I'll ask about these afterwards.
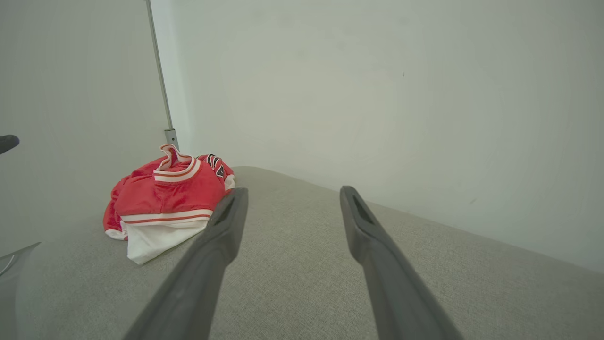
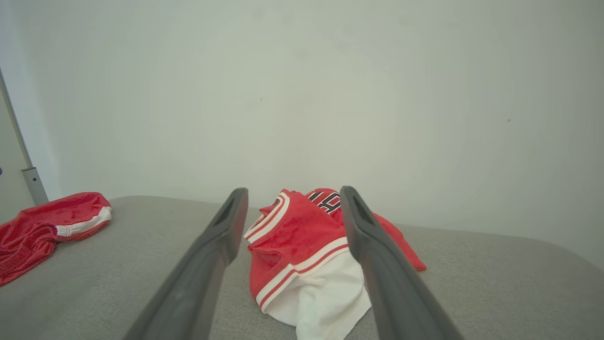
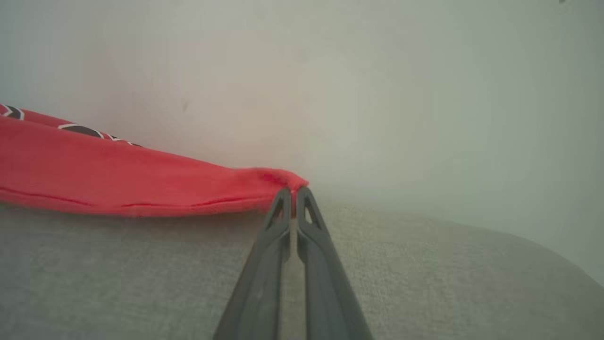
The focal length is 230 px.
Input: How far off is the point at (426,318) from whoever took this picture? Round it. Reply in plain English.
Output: Approximately 12 cm.
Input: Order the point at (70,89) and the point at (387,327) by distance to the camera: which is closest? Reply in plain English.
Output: That's the point at (387,327).
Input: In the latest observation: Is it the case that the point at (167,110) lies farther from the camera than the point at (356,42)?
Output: yep
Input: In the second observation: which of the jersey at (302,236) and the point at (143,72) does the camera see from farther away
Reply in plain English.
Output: The point at (143,72).
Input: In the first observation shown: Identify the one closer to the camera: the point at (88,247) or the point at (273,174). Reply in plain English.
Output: The point at (88,247).
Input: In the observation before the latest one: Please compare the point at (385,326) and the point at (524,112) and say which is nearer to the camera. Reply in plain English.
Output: The nearer one is the point at (385,326).
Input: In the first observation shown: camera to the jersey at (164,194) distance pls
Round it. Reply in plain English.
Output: Roughly 35 cm from the viewpoint.
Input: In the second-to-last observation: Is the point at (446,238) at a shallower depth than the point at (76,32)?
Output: yep
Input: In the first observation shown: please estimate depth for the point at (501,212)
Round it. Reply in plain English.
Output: Somewhere near 46 cm.
